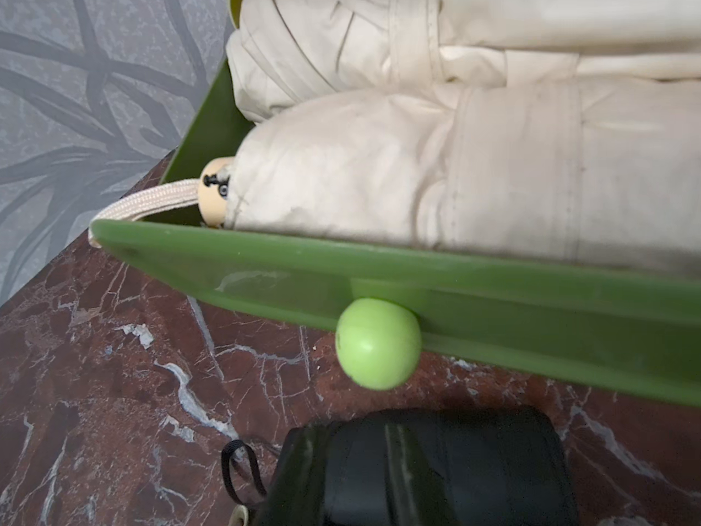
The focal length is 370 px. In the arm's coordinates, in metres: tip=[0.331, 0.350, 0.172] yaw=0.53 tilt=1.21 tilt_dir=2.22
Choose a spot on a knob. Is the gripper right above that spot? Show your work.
Knob: at (378, 342)
Going straight down, the gripper lands at: (440, 517)
Offset right in the picture ~ 0.010 m (as if seen from straight overhead; perspective puts the point's pixel left of the landing spot)
Offset up in the picture ~ 0.017 m
Picture right, in the arm's axes = (cos(yaw), sin(yaw)) = (cos(0.53), sin(0.53)) = (0.863, 0.506)
Picture up, in the arm's axes = (-sin(yaw), cos(yaw)) = (-0.506, 0.863)
Move = offset right * picture right + offset up * picture up = 0.010 * (0.863, 0.506) + 0.017 * (-0.506, 0.863) = (0.000, 0.020) m
New position = tip + move = (0.331, 0.350) + (0.000, 0.020) = (0.331, 0.370) m
Length of the move = sqrt(0.000**2 + 0.020**2) = 0.02000 m
Lined up (within 0.02 m)? 0.02000 >= 0.02, so no
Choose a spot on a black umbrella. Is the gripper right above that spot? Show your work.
Black umbrella: at (482, 472)
Going straight down, the gripper lands at: (440, 517)
Offset right in the picture ~ 0.028 m
Offset up in the picture ~ 0.012 m
Picture right, in the arm's axes = (cos(yaw), sin(yaw)) = (cos(0.53), sin(0.53)) = (0.863, 0.506)
Picture up, in the arm's axes = (-sin(yaw), cos(yaw)) = (-0.506, 0.863)
Move = offset right * picture right + offset up * picture up = 0.028 * (0.863, 0.506) + 0.012 * (-0.506, 0.863) = (0.018, 0.025) m
New position = tip + move = (0.331, 0.350) + (0.018, 0.025) = (0.349, 0.375) m
Length of the move = sqrt(0.018**2 + 0.025**2) = 0.031 m
Lined up (within 0.02 m)? 0.031 >= 0.02, so no
